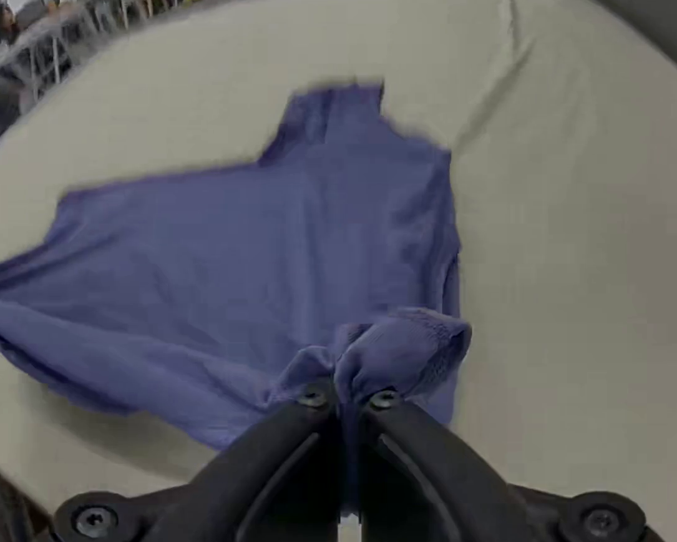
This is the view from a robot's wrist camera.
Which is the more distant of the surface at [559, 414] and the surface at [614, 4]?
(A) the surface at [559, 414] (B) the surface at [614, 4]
(B)

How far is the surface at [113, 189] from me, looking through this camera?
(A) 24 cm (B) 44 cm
(B)

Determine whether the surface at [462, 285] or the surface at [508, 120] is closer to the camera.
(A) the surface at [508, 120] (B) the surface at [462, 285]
(B)

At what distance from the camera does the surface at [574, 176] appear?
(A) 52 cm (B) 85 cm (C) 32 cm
(C)

